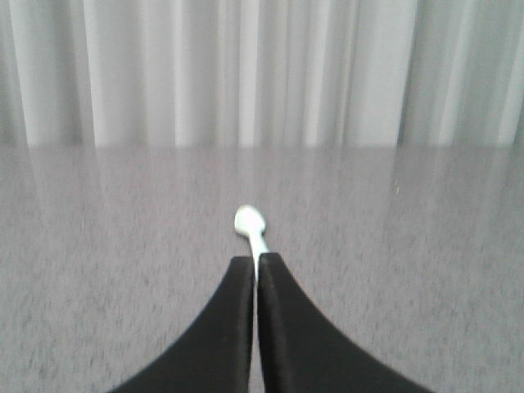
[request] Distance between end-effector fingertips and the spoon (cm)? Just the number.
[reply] 31.2
